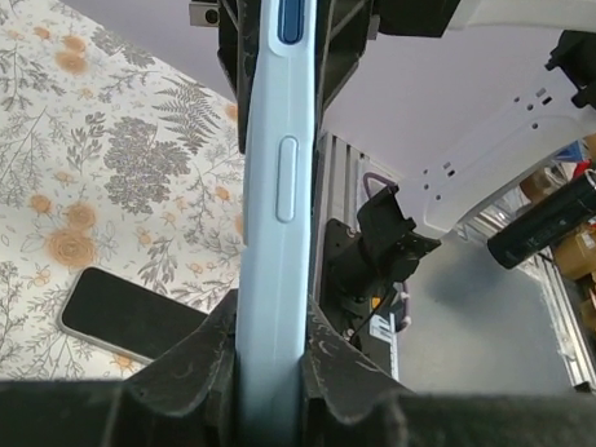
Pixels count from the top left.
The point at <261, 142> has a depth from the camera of 4.2 inches.
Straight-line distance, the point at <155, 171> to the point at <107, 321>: 8.5 inches.
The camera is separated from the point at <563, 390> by 31.6 inches.
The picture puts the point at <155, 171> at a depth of 23.3 inches.
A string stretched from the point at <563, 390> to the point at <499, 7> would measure 27.1 inches.
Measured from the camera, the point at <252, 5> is 6.0 inches away.
